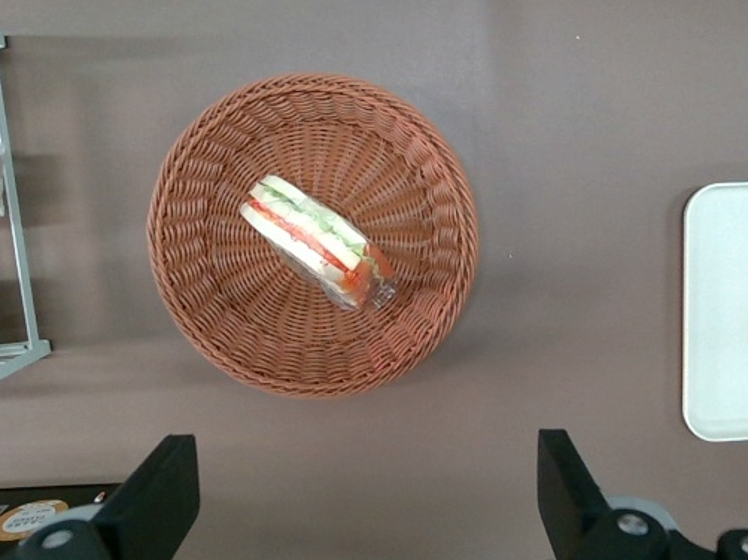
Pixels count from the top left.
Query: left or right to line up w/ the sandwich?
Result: left
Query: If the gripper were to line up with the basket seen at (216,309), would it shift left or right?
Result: left
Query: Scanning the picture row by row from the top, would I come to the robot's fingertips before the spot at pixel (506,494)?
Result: yes
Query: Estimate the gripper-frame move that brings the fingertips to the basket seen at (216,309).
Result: left by 6.6 inches, then down by 3.5 inches, then forward by 15.0 inches
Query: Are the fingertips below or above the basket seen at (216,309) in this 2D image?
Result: below
